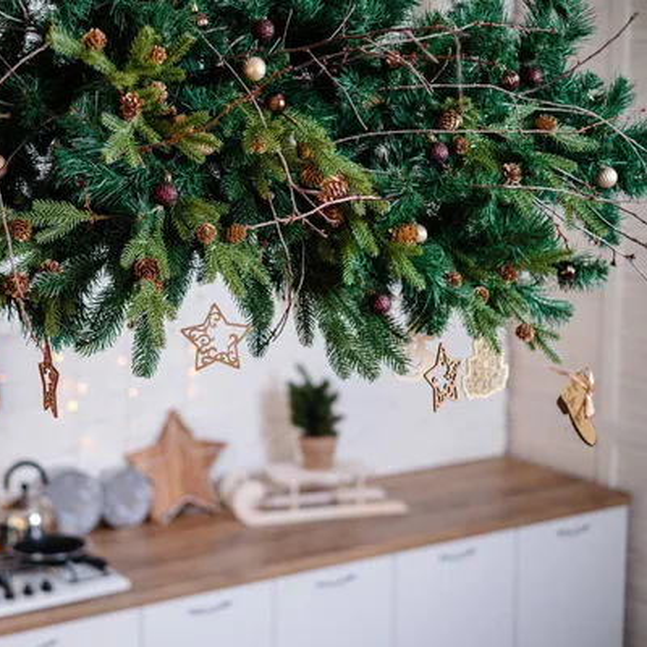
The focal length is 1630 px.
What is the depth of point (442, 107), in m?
2.497
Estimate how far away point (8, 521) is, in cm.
416.4
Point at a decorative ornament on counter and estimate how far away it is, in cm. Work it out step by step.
Position in the image: (178, 469)
Edges: (172, 411), (183, 508)
Span in pixels = √((183 − 172)² + (508 − 411)²) = 98 px
Actual span ≈ 27.0 cm
Depth = focal length × actual span ÷ span in pixels = 1630 × 27.0 ÷ 98 = 449.1 cm
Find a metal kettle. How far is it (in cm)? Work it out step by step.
Position in the image: (26, 508)
Edges: (21, 541), (33, 461)
Span in pixels = √((33 − 21)² + (541 − 461)²) = 81 px
Actual span ≈ 20.5 cm
Depth = focal length × actual span ÷ span in pixels = 1630 × 20.5 ÷ 81 = 412.5 cm
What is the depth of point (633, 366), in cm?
456.1
